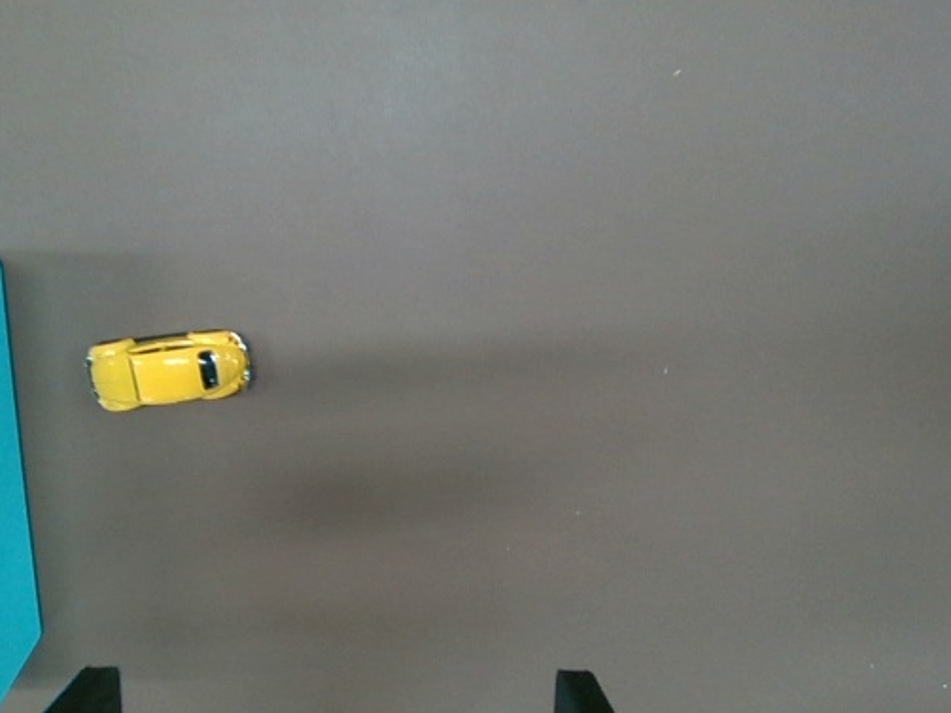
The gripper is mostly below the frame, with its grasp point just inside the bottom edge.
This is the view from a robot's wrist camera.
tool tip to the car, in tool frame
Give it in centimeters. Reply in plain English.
Travel 15.2 cm left, 5.6 cm up and 31.3 cm forward.
